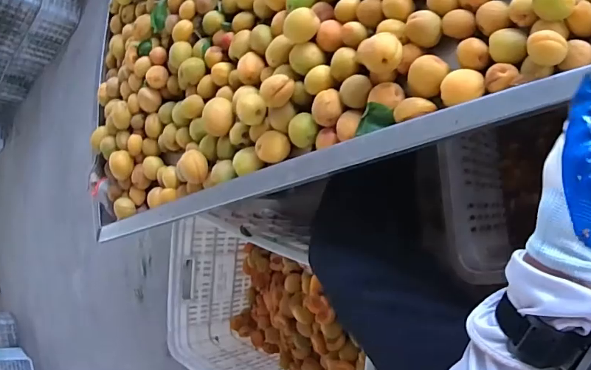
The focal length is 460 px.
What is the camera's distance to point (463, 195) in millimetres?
618

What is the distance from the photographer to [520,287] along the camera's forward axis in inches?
11.16

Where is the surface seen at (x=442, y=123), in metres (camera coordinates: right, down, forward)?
(0.139, -0.058, 0.410)

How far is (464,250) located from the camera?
0.582m

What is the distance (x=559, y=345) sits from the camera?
0.266 m

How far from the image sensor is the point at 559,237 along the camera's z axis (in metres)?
0.262

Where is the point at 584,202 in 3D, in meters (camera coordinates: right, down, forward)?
(0.184, 0.014, 0.250)

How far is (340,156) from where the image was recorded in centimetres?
47.9

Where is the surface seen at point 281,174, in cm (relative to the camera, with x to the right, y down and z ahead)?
(-1.6, -1.2, 53.5)

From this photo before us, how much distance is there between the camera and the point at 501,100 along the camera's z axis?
1.214ft

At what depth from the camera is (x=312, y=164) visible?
505 mm

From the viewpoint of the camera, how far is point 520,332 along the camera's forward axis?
28.4cm

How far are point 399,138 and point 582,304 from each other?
9.54 inches
